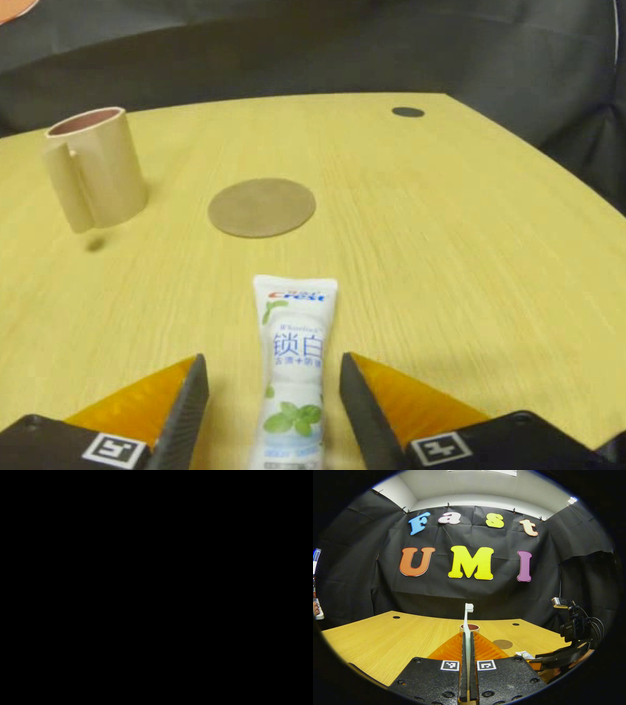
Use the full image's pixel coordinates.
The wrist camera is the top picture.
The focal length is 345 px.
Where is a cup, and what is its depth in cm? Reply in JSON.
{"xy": [94, 166], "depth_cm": 24.4}
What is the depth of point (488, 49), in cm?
48.7
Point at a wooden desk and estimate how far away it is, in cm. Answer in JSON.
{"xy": [499, 241], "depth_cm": 21.7}
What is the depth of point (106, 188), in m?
0.258
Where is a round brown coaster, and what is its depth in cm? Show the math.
Location: (261, 207)
Endpoints: (207, 212), (316, 203)
Apparent span = sqrt((316 - 207)**2 + (212 - 203)**2) = 109 px
Physical span ~ 9.1 cm
Depth = focal length * physical span / apparent span = 345 * 9.1 / 109 = 28.8 cm
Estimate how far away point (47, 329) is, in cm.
17.2
